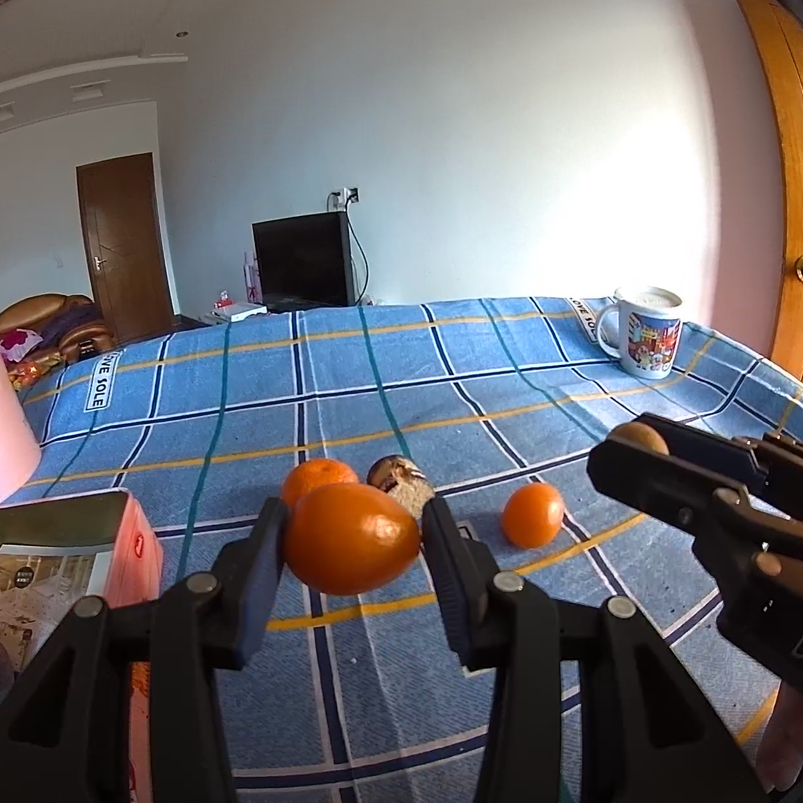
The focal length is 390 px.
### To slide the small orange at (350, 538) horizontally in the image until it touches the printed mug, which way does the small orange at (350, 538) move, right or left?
right

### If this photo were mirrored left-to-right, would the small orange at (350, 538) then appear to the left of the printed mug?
no

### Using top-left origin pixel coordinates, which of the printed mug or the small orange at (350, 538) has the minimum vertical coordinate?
the printed mug

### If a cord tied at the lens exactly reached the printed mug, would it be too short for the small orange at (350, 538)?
no

